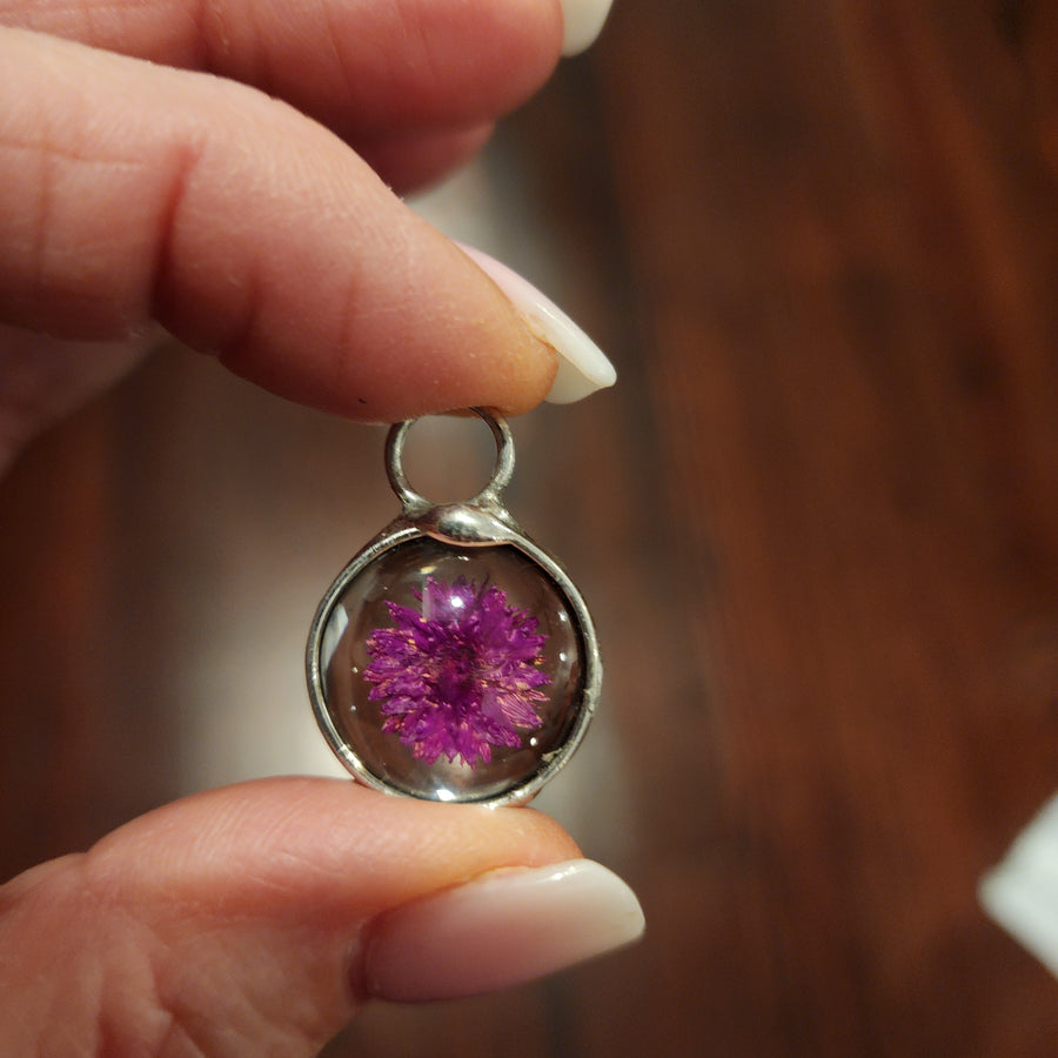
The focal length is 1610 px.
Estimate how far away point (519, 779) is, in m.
0.106
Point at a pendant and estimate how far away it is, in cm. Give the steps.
Pixel: (455, 651)
Edges: (459, 799), (476, 408)
Apparent span = √((476 - 459)² + (799 - 408)²) = 391 px
Real span ≈ 2.6 cm
Distance from the camera = focal length · real span / apparent span = 1610 · 2.6 / 391 = 10.7 cm
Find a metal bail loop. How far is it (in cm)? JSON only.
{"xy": [477, 500], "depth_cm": 10.8}
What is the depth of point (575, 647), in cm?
10.7
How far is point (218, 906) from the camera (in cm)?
10.2
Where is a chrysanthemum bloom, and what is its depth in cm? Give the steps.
Pixel: (457, 673)
Edges: (453, 759), (462, 578)
Apparent span = √((462 - 453)² + (759 - 578)²) = 181 px
Real span ≈ 1.2 cm
Distance from the camera = focal length · real span / apparent span = 1610 · 1.2 / 181 = 10.7 cm
